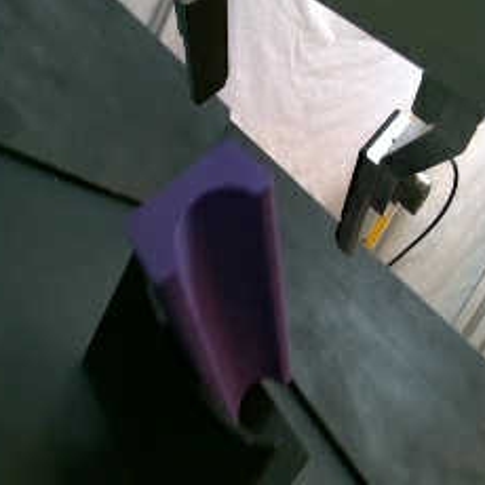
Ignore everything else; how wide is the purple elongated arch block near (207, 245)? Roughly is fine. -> 6 cm
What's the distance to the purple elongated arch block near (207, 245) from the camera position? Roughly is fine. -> 16 cm
